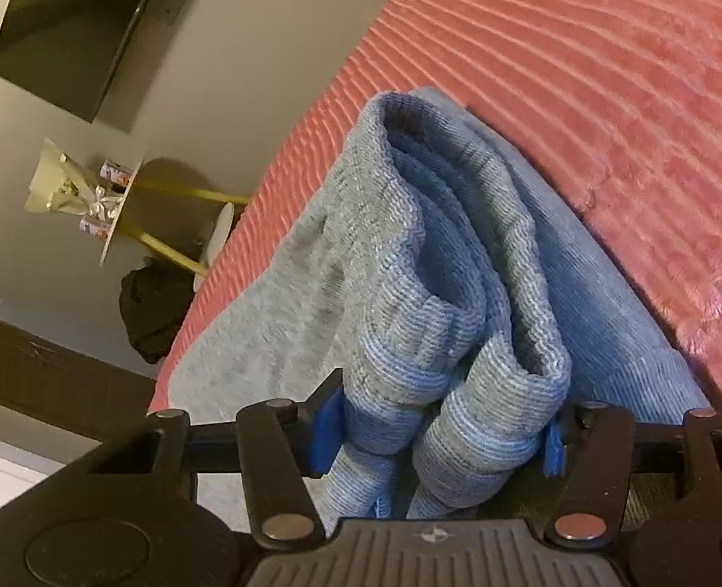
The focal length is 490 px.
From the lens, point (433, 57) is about thirty-three centimetres away.
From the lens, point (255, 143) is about one hundred ninety-eight centimetres away.
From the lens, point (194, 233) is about two hundred sixteen centimetres away.
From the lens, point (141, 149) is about one hundred ninety-two centimetres away.
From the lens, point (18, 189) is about one hundred ninety-four centimetres away.
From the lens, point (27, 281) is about two hundred twenty-nine centimetres away.
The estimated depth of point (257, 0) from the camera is one hundred fifty-nine centimetres.
